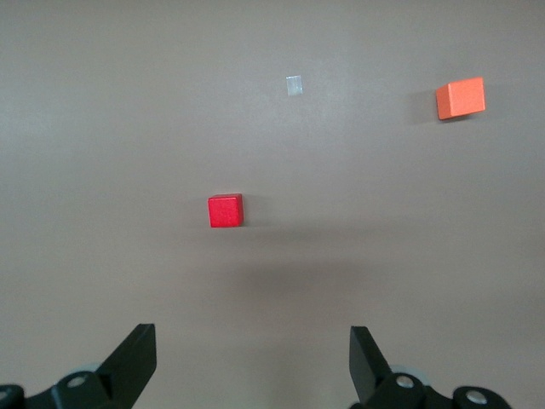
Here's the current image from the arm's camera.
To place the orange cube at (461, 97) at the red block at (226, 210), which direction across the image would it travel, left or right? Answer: left
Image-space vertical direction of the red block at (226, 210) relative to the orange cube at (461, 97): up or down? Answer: down
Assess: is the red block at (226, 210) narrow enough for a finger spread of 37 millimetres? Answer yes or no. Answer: no
